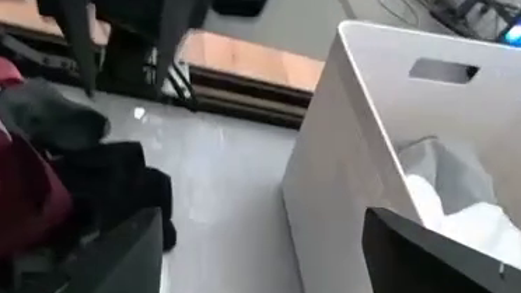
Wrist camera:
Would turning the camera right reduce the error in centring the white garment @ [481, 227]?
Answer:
yes
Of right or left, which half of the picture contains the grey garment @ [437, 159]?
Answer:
right
